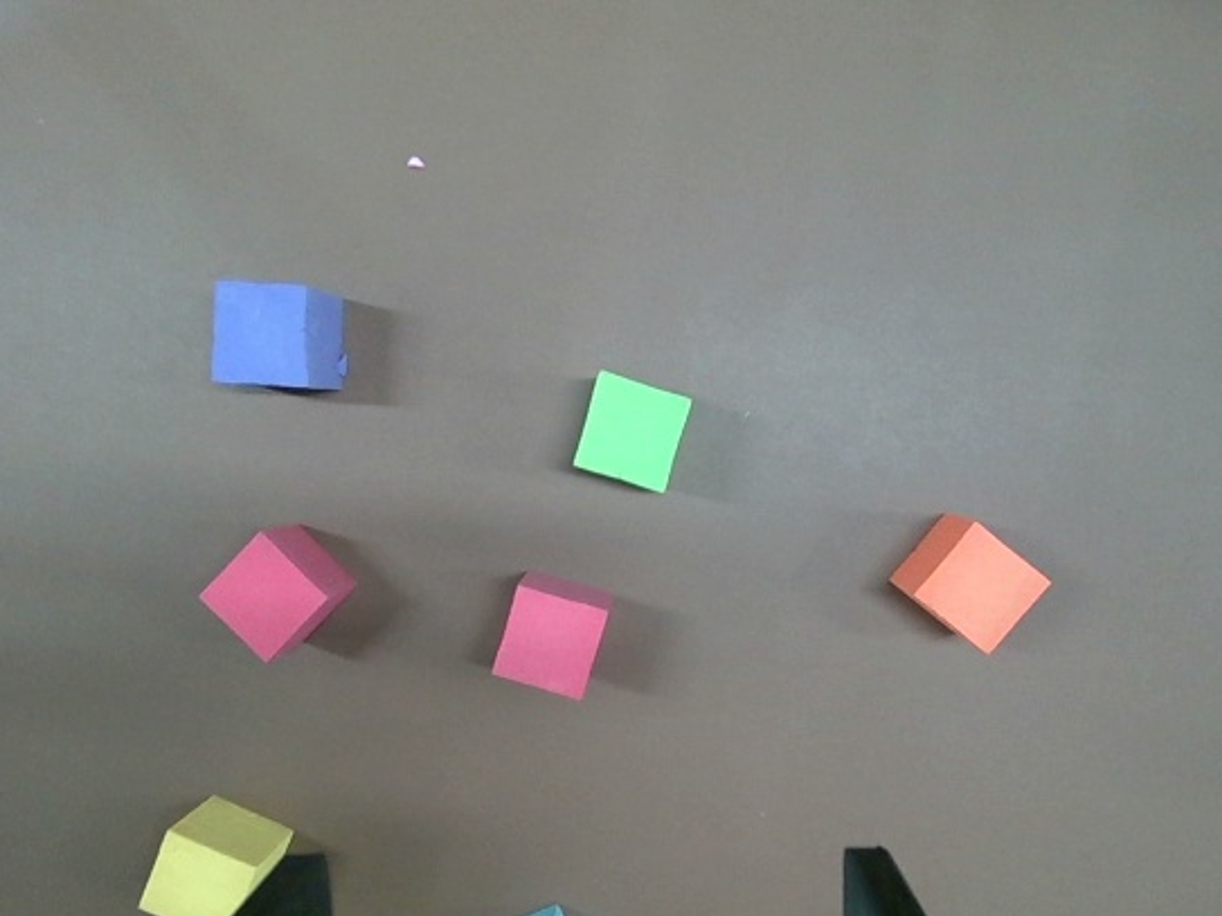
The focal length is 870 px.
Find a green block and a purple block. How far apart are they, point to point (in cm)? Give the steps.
Green block: pixel (633, 428), depth ≈ 52.4 cm
Purple block: pixel (277, 331), depth ≈ 52.2 cm
Difference across the image ≈ 22.2 cm
Depth difference = 52.4 - 52.2 = 0.2 cm
Total distance = sqrt(difference across the image^2 + depth difference^2) = sqrt(22.2^2 + 0.2^2) = 22.2 cm
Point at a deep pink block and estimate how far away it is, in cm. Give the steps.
Position in the image: (277, 590)
Edge pixels: (236, 631), (320, 547)
Size in the image = sqrt((320 - 236)^2 + (631 - 547)^2) = 119 px
Actual size ≈ 7.5 cm
Depth = focal length * actual size / size in the image = 870 * 7.5 / 119 = 54.8 cm
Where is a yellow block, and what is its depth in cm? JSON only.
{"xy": [219, 854], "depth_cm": 56.1}
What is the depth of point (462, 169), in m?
0.567
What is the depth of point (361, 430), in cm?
58.9
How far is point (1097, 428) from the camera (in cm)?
57.3
